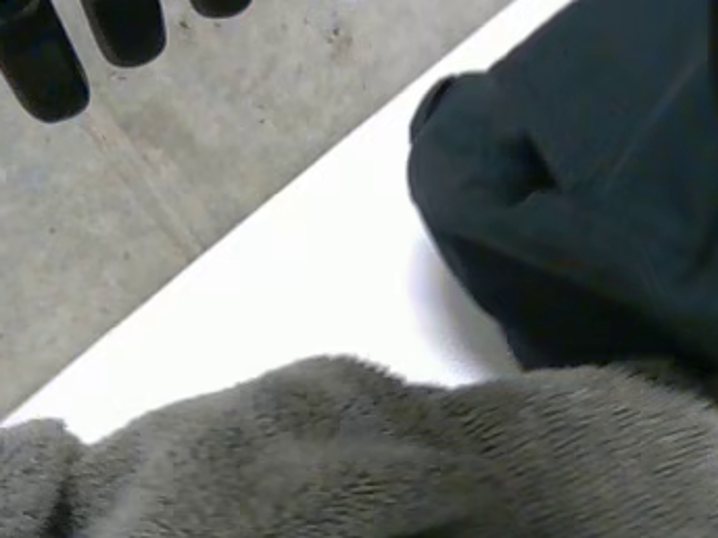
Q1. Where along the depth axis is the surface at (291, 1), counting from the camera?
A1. 696 mm from the camera.

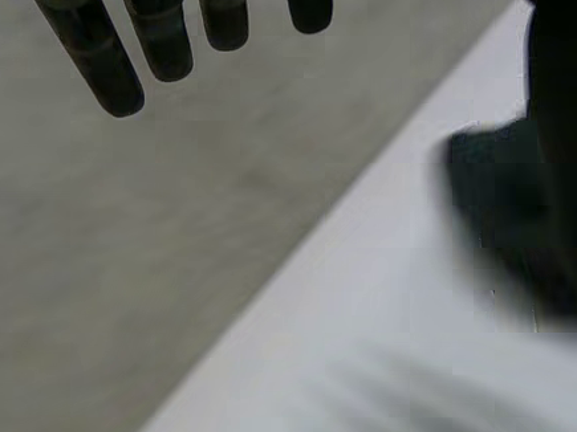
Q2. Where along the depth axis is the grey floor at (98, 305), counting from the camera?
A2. 614 mm from the camera.

